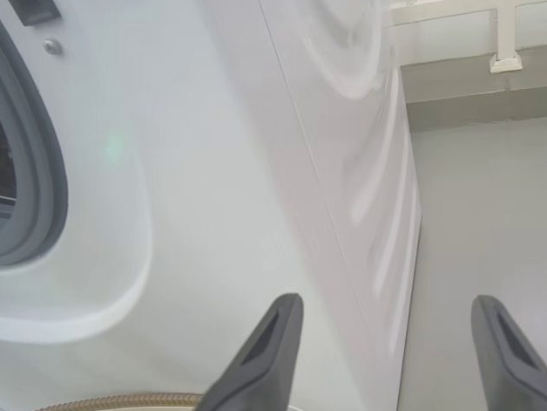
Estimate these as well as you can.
The big white front-loading washing machine at pixel column 209, row 143 lies at roughly 237 mm from the camera.
Point column 135, row 260 lies at roughly 337 mm from the camera.
Point column 376, row 318 lies at roughly 399 mm from the camera.
Point column 473, row 108 lies at roughly 937 mm from the camera.
Point column 487, row 168 lies at roughly 798 mm from the camera.
